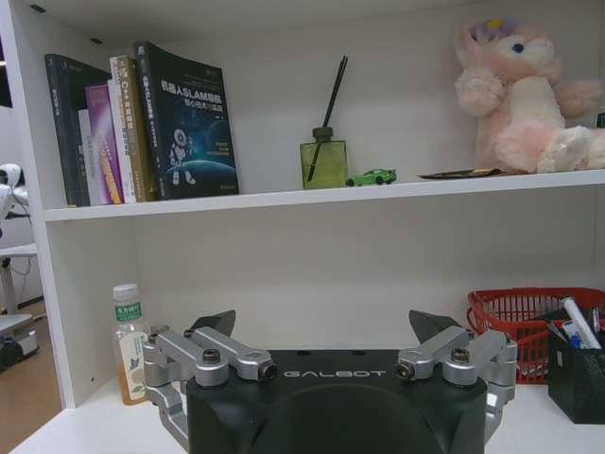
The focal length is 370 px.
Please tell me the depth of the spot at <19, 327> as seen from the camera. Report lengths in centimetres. 267.9
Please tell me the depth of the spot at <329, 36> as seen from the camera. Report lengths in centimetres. 72.3
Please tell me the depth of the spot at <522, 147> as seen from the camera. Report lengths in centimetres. 52.7
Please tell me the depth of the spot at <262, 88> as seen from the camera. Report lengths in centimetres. 75.4
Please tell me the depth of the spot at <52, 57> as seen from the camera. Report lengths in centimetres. 60.8
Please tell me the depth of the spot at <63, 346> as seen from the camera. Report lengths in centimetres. 61.8
